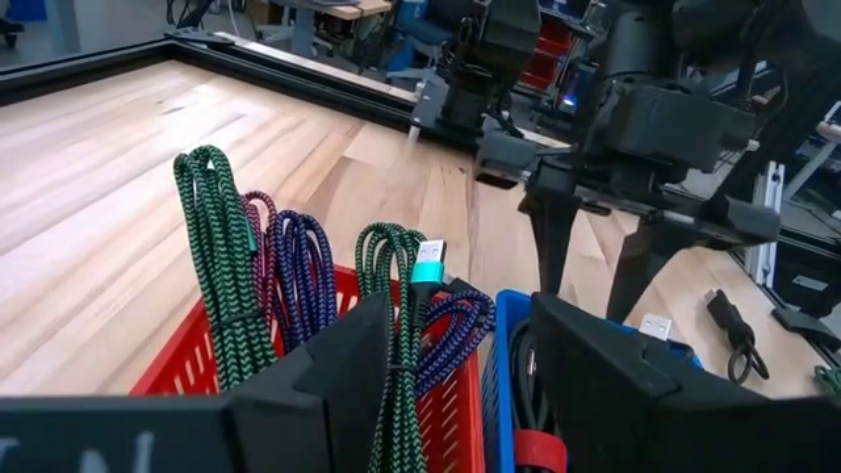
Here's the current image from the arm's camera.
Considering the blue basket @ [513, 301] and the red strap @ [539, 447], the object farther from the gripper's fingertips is the blue basket.
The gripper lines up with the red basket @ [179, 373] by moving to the left.
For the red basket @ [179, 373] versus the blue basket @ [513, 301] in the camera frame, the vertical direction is down.
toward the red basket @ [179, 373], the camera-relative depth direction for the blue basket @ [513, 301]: closer
